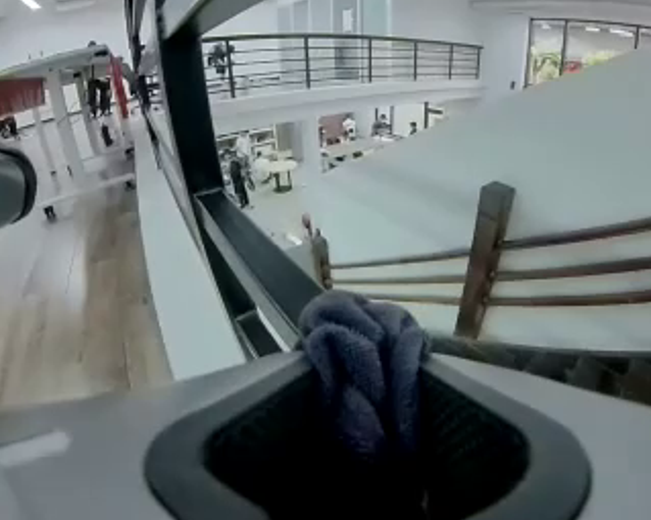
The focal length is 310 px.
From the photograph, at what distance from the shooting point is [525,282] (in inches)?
60.14

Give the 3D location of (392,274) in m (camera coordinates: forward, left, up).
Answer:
(2.608, -0.571, -0.131)

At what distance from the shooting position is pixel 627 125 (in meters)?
0.793

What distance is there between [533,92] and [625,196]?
0.635m

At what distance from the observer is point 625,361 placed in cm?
103.2

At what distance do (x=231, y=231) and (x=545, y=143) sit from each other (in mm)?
1496

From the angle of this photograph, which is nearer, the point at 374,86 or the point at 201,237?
the point at 201,237

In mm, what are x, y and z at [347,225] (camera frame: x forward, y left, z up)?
(3003, -217, 337)

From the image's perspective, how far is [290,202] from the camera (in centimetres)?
745.1

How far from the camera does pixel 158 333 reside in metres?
0.739

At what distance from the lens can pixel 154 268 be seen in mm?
807

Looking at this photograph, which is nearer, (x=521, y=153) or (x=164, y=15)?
(x=164, y=15)

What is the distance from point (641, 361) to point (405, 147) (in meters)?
1.838

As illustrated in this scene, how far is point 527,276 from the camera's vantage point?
1484 mm

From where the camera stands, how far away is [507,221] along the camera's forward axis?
1482 millimetres

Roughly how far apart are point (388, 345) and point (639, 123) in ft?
4.761

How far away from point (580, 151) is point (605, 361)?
103.7 centimetres

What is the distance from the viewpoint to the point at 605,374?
3.644 ft

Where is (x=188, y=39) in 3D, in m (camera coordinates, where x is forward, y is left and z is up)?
(0.219, 0.127, 0.184)

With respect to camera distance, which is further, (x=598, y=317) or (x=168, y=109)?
(x=598, y=317)

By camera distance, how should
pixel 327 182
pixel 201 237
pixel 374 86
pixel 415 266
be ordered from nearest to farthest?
pixel 201 237 < pixel 415 266 < pixel 327 182 < pixel 374 86

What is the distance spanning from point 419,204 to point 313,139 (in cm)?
329.2

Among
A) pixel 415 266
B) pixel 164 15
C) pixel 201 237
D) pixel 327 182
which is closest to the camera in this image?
pixel 164 15
